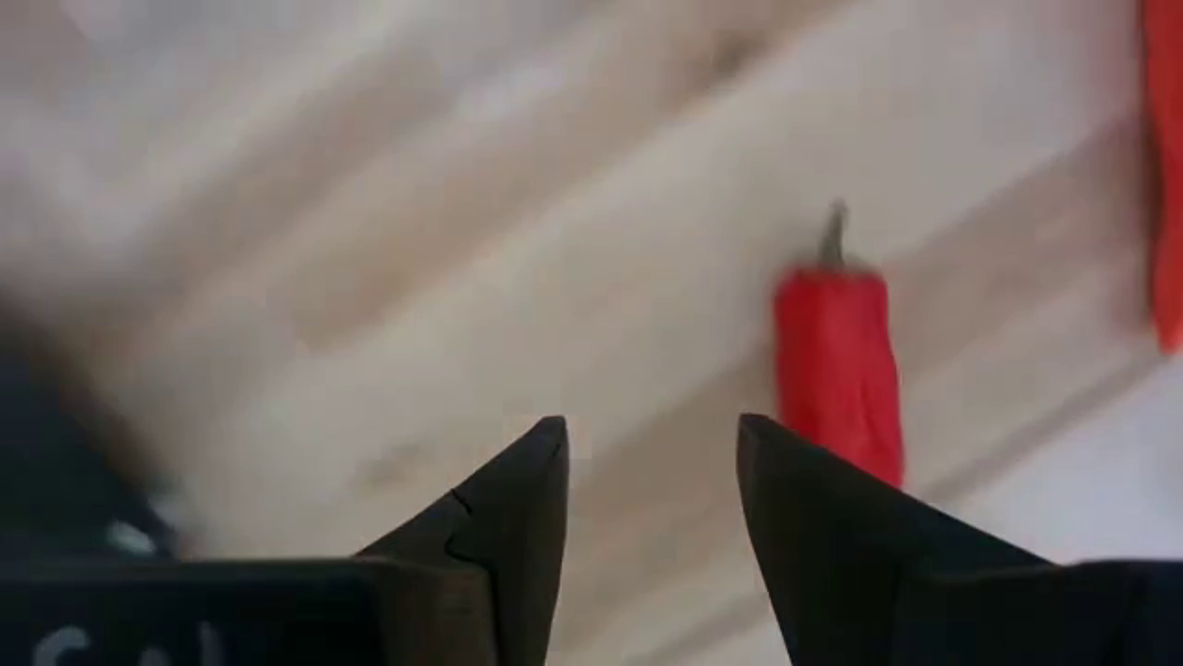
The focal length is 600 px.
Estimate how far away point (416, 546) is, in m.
0.061
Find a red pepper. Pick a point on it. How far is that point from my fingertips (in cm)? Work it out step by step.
Where the fingertips would meet: at (652, 443), depth ≈ 11.0 cm
Red pepper: at (841, 370), depth ≈ 20.5 cm
Ahead = object depth - fingertip depth = 20.5 - 11.0 = 9.5 cm
Right of the fingertips ≈ 7.4 cm
Down from the fingertips ≈ -0.8 cm
Straight-line distance = √(ahead² + right² + down²) = √(9.5² + 7.4² + (-0.8)²) = 12.1 cm
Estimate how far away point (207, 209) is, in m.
0.213
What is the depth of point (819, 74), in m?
0.213
